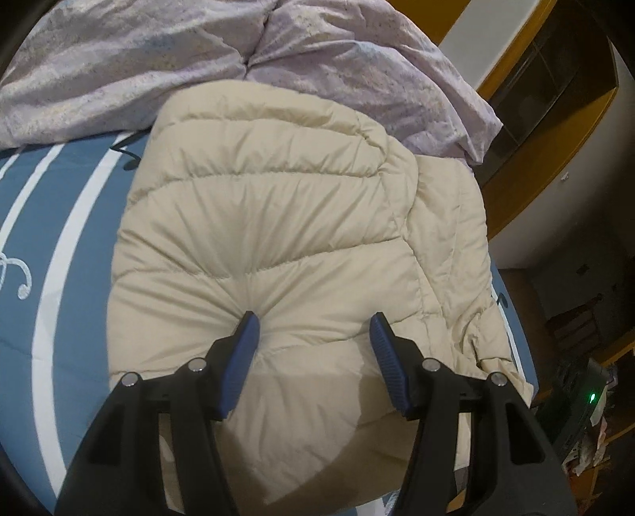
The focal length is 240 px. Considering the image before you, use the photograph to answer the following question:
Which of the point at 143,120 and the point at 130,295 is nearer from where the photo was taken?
the point at 130,295

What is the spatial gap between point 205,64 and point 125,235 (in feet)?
0.988

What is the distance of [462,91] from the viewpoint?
324 mm

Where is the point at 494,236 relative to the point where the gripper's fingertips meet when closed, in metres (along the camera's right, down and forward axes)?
(1.057, -0.170, 1.038)

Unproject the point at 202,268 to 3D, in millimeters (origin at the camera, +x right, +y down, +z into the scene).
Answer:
(-51, 4, 102)

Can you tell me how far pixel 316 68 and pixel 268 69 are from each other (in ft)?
0.237

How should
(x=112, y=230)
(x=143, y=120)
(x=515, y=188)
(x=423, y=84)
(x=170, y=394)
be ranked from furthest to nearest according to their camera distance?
(x=515, y=188) > (x=423, y=84) > (x=143, y=120) > (x=112, y=230) > (x=170, y=394)

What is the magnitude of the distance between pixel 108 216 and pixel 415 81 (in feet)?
1.438

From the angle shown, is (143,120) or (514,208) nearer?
(143,120)

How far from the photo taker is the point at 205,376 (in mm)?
67

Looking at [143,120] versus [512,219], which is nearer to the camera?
[143,120]

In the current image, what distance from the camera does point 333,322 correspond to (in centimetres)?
10.9

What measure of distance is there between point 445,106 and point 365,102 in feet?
0.481

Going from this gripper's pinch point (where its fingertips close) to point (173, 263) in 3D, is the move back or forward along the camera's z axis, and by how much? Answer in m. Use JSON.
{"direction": "back", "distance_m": 0.034}

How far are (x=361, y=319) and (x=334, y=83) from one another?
32.2cm

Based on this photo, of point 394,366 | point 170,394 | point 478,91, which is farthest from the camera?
point 478,91

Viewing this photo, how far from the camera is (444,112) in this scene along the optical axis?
0.316 meters

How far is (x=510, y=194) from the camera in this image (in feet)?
3.423

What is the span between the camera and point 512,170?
102.3 cm

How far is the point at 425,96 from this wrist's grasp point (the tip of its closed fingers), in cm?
37.8

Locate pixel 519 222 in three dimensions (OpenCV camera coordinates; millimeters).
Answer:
(1263, -226, 1120)

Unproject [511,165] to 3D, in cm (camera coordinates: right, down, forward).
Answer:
(115.2, -55.5, 102.3)

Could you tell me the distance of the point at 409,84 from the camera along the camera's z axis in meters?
0.282

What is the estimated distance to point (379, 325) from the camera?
101mm

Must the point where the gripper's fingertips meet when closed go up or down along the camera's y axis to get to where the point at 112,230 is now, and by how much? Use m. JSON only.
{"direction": "up", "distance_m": 0.062}

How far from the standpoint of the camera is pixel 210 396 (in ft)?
0.202
